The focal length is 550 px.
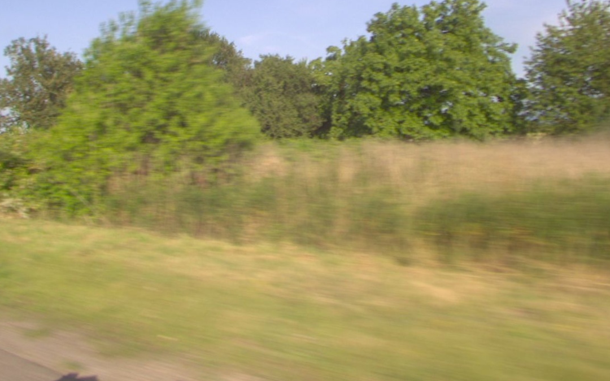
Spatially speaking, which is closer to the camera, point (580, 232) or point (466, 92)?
point (580, 232)

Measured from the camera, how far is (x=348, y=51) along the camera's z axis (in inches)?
1817

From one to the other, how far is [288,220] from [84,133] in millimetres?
5089

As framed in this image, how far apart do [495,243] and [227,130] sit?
671cm

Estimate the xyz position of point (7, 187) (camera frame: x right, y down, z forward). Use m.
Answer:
(-7.59, -0.06, 13.57)

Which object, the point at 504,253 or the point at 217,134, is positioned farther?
the point at 217,134

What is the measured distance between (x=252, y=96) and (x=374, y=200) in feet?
118

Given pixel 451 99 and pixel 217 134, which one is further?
pixel 451 99

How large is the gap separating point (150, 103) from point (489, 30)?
3179 cm

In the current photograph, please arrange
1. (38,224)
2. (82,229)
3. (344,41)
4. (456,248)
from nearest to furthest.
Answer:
(456,248)
(82,229)
(38,224)
(344,41)

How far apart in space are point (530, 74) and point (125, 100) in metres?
32.0

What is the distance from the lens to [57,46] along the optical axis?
26.5 metres

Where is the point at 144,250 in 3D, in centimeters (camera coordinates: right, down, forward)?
(-236, 84, 800)

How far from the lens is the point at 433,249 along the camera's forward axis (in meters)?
7.53

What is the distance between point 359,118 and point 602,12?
1569 centimetres

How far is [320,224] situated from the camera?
29.6ft

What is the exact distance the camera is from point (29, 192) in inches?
495

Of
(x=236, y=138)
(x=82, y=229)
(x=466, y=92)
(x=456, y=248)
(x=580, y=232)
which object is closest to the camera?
(x=580, y=232)

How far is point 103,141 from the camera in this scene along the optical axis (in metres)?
11.3

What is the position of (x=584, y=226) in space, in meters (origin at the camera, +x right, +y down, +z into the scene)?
(3.15, 0.37, 6.66)

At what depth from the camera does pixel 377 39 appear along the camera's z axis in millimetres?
37648

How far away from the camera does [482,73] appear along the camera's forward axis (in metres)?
36.3

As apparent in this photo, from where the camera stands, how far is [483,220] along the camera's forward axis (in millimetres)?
7238
